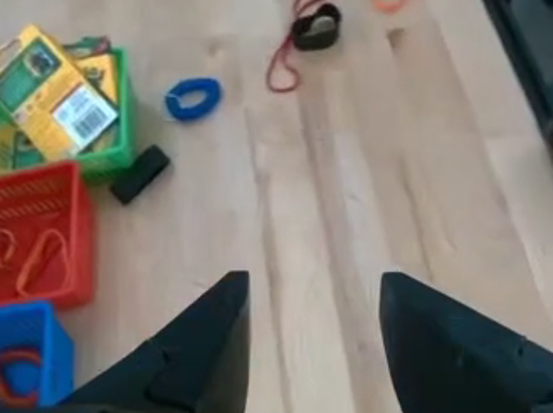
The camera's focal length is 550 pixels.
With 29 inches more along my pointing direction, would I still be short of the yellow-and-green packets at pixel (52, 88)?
no
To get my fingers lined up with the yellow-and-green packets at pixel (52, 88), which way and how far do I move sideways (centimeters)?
Looks like 19.2 centimeters to the left.
